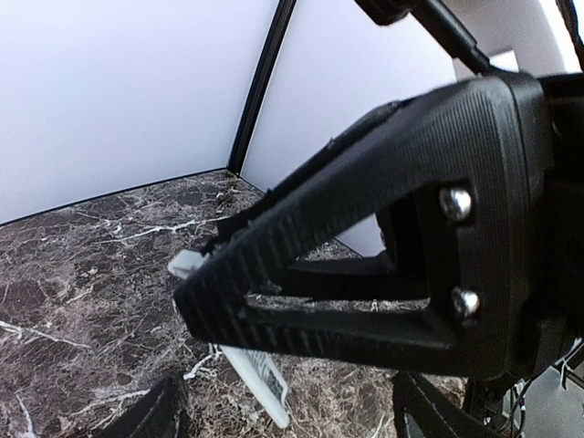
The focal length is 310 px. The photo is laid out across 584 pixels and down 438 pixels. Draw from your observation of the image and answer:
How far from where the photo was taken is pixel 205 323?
0.069 metres

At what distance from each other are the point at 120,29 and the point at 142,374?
20.42 inches

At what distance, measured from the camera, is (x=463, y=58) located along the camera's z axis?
2.73 inches

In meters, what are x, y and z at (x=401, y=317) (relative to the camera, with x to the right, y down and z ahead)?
(0.028, 0.023, 0.069)

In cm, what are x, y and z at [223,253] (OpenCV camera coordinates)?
(-1.3, 0.7, 6.5)

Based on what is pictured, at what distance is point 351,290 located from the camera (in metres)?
0.100

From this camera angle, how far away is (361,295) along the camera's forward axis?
101mm

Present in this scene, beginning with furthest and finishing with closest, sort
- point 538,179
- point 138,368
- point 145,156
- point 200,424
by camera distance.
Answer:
1. point 145,156
2. point 138,368
3. point 200,424
4. point 538,179

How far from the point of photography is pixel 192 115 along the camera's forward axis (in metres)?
0.658

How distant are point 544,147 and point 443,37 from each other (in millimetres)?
44

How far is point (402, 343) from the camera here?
61 mm

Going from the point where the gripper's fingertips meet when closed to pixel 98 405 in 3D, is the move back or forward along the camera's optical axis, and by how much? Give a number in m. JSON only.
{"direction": "forward", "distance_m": 0.146}

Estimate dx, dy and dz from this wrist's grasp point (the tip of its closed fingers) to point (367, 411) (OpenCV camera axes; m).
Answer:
(0.102, 0.185, 0.242)

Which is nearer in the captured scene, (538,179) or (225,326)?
(538,179)

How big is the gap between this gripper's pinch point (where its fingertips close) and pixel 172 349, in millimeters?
293

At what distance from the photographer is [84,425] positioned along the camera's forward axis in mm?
214

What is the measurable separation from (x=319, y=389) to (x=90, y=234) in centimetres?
41.1

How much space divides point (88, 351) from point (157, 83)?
48.6 cm

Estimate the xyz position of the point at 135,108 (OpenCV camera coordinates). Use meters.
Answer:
(-0.284, -0.214, 0.527)

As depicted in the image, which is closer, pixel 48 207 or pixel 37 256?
pixel 37 256

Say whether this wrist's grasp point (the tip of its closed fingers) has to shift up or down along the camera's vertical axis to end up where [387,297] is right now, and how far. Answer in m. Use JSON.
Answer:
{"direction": "up", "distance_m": 0.027}

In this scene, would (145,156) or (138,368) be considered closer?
(138,368)

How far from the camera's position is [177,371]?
0.310 metres

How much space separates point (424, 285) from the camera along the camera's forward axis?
0.329 ft

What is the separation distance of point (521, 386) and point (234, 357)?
0.596m

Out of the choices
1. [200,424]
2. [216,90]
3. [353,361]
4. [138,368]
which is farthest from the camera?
[216,90]

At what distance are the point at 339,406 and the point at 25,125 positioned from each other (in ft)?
1.987
